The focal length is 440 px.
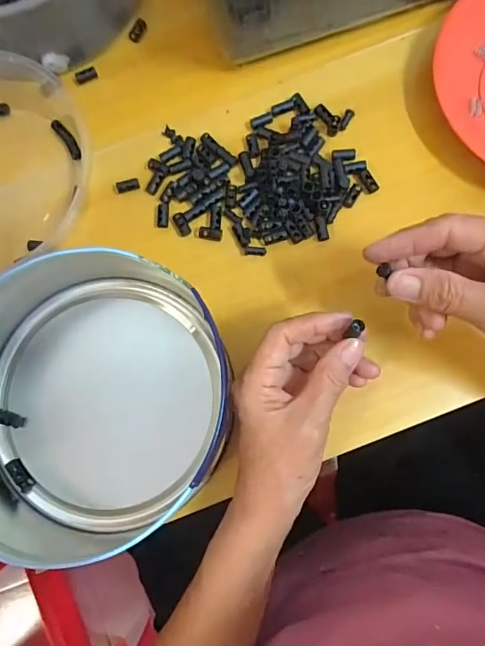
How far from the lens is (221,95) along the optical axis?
1.239 ft

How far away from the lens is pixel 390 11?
376mm

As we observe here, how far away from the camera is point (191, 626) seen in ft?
0.90

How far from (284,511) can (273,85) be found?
333 millimetres

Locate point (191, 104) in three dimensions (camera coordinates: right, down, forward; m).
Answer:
(-0.043, -0.186, 0.377)

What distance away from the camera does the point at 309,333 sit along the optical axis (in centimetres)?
27.7

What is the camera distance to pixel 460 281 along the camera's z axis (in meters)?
0.24

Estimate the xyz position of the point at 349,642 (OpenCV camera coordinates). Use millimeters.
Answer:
(58, 173, 240)

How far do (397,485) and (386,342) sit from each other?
0.21 metres

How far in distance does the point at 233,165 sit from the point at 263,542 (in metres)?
0.28

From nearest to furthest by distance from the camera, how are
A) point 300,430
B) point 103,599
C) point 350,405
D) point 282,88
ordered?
point 300,430, point 350,405, point 282,88, point 103,599

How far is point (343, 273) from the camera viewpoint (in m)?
0.35

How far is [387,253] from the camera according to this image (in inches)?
10.16

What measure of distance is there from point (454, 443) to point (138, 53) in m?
0.47

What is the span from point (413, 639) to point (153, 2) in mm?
505

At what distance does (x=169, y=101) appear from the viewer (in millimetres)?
379

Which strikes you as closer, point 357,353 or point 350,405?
point 357,353

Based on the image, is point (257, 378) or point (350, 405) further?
point (350, 405)

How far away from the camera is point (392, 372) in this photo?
0.34 metres

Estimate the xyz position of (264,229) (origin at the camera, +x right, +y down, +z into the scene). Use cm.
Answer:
(1.7, -7.4, 35.2)

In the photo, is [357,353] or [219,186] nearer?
[357,353]

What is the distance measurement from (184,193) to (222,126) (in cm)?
6.8

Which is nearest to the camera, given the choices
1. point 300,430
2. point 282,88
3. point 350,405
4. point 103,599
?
point 300,430
